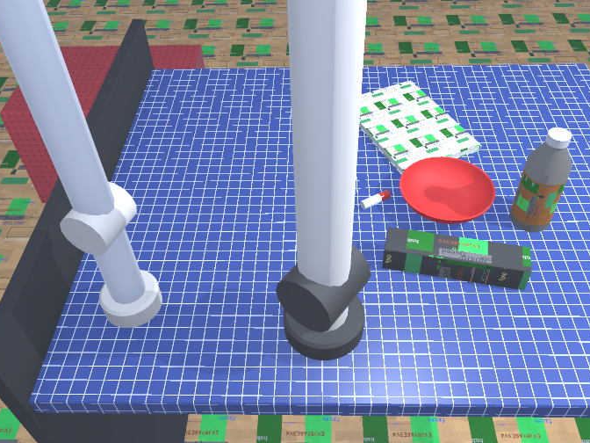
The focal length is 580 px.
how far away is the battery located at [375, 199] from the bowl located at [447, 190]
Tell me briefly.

~123 millimeters

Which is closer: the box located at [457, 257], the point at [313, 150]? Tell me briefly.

Pretty sure it's the point at [313, 150].

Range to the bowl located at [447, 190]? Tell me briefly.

Its depth is about 936 millimeters.

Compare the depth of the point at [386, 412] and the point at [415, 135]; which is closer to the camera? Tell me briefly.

The point at [386, 412], it seems.

